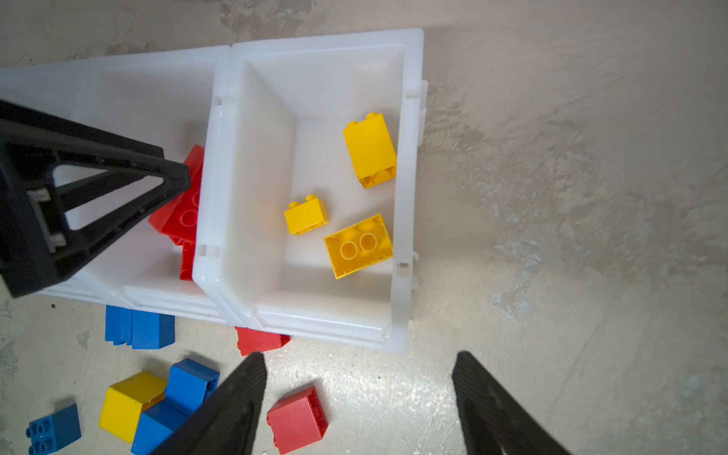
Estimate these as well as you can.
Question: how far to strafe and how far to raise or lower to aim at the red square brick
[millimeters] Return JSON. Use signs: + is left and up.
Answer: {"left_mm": 49, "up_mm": -135}

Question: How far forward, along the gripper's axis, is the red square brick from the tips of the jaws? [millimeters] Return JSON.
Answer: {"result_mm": 56}

